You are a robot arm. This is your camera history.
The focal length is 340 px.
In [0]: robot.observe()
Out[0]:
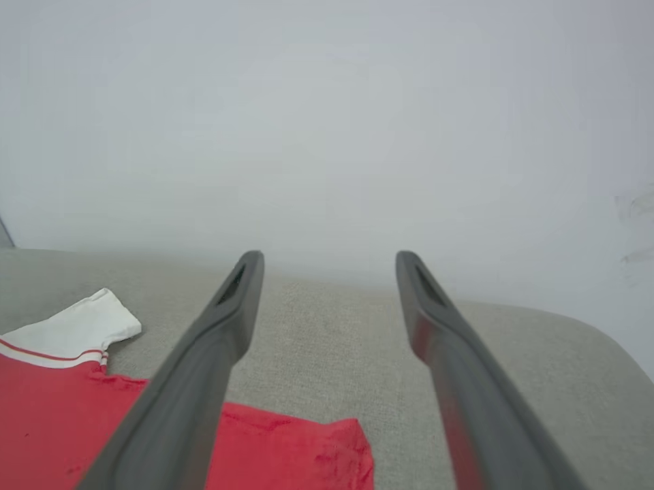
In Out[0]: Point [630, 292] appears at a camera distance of 54.1 cm.
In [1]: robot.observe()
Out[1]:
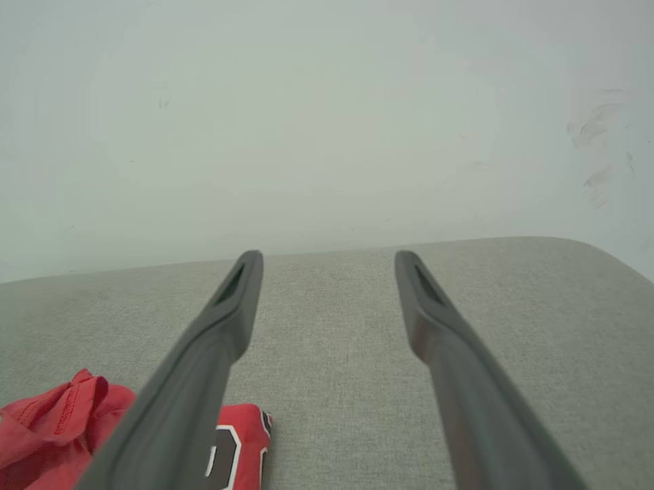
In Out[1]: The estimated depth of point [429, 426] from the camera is 22.6 cm.
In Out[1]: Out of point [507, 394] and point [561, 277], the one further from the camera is point [561, 277].
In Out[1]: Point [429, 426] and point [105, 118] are 73.5 cm apart.
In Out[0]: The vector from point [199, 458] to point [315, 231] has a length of 57.7 cm.
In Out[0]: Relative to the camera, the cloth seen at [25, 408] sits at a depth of 29.2 cm.
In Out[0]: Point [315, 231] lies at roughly 63.5 cm from the camera.
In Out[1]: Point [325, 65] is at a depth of 54.4 cm.
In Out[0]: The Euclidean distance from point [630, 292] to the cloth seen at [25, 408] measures 82.3 cm.
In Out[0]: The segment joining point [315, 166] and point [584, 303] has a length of 52.2 cm.
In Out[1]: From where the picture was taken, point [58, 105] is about 62.2 cm away.
